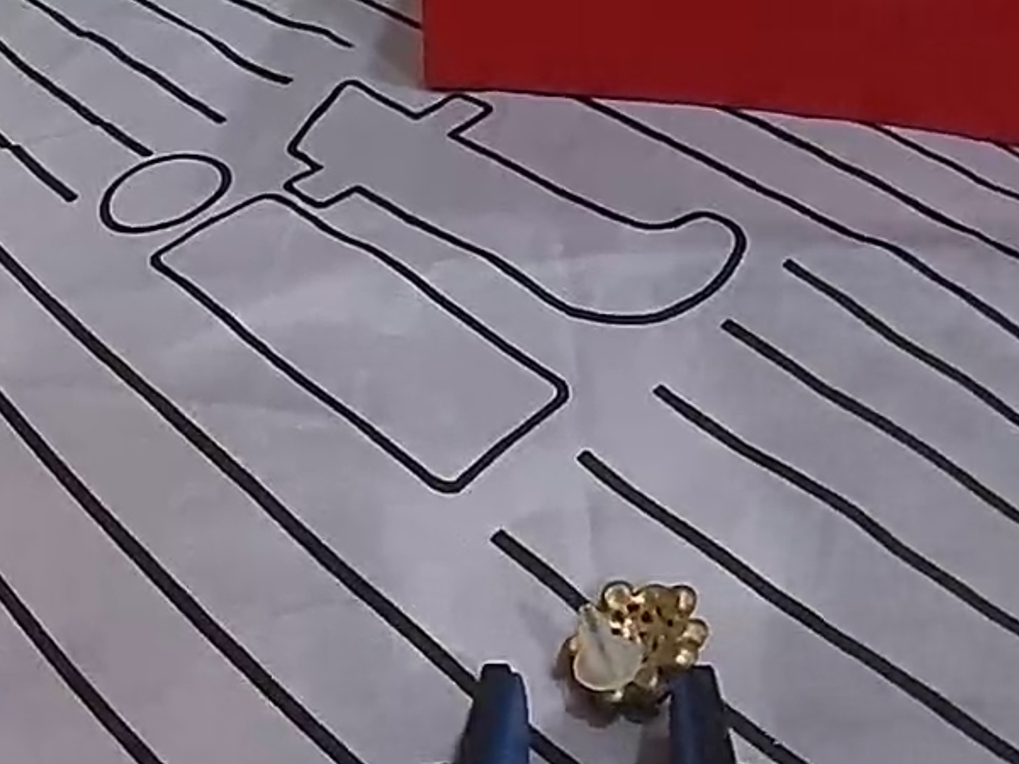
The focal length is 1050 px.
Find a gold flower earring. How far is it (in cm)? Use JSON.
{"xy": [632, 649], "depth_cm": 13.0}
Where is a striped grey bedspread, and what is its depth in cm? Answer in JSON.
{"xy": [85, 598], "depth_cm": 13.3}
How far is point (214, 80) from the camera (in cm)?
21.4
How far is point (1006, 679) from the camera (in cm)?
13.5
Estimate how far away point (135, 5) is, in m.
0.237
